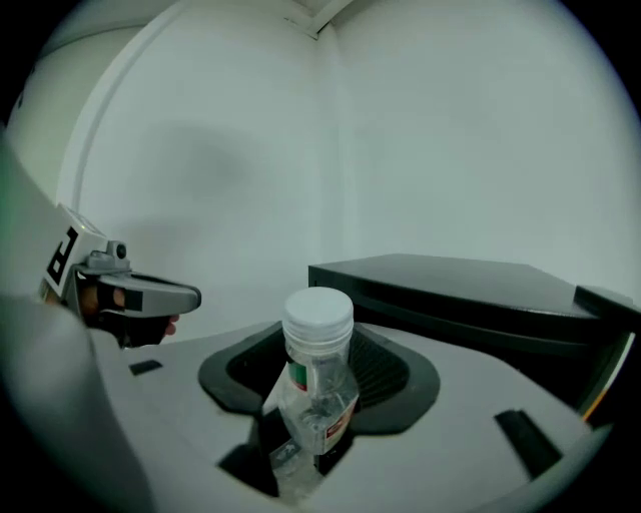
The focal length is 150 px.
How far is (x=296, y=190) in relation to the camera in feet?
1.954

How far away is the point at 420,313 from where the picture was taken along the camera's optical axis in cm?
11.6

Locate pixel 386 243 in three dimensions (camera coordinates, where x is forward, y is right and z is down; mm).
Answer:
(492, 226, -23)

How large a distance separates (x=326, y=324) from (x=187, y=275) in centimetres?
51.5

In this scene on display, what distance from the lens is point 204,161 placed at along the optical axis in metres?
0.375

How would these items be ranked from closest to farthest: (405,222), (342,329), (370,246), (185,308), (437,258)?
(342,329)
(185,308)
(437,258)
(405,222)
(370,246)

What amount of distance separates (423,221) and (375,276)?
33.9 centimetres

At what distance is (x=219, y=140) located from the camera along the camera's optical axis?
1.280 ft

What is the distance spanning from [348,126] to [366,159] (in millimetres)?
189

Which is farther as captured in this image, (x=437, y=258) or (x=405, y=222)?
(x=405, y=222)

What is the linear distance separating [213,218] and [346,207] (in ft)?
1.512

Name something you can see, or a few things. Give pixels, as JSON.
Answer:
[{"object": "clear plastic bottle", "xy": [312, 397]}]

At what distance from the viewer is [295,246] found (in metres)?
0.615

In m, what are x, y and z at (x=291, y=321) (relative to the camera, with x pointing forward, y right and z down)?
(0.075, -0.015, 0.037)

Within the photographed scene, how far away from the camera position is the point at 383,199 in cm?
48.1

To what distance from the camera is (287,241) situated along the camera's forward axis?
591mm

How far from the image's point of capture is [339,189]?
565 mm

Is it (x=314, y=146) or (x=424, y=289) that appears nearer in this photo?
(x=424, y=289)
